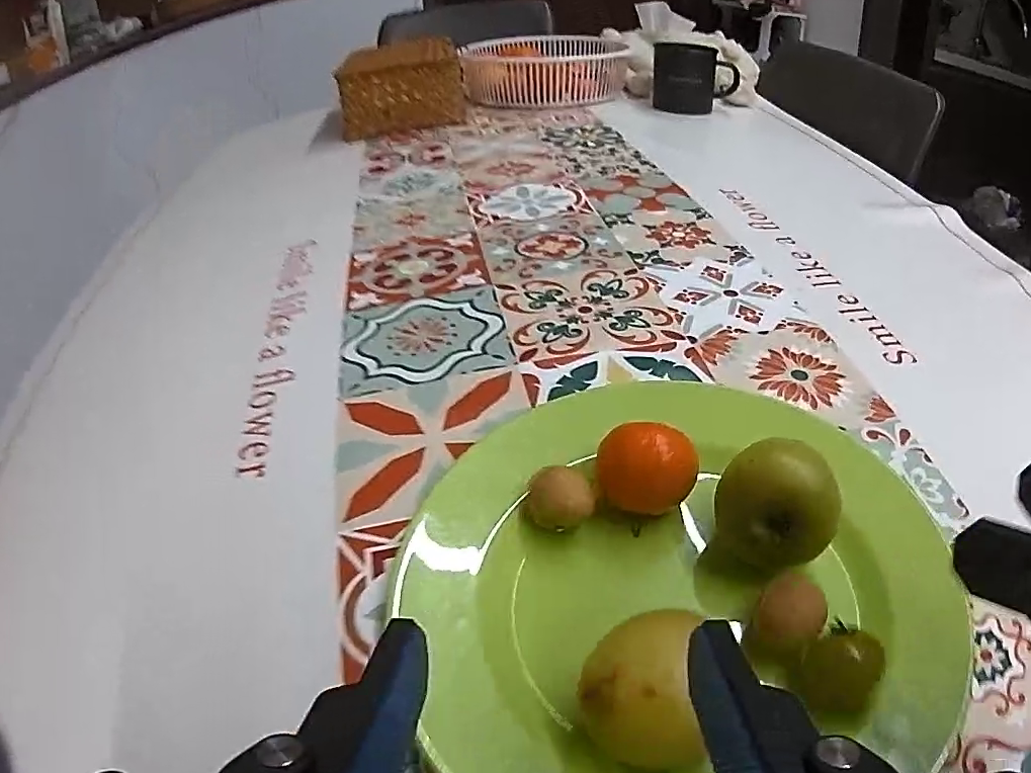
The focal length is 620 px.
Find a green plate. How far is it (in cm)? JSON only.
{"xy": [464, 599], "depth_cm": 22.1}
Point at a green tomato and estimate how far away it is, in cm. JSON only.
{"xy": [844, 670], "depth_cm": 18.2}
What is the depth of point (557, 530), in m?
0.245
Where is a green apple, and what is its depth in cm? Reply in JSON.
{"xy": [778, 503], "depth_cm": 21.1}
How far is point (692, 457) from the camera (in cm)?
23.8
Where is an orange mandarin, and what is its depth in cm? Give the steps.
Position in the image: (649, 467)
Edges: (594, 470), (698, 470)
Span in pixels = 698 − 594 = 104 px
True span ≈ 4.0 cm
Distance from the camera = focal length × true span ÷ span in pixels = 620 × 4.0 ÷ 104 = 23.8 cm
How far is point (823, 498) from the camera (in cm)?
21.0
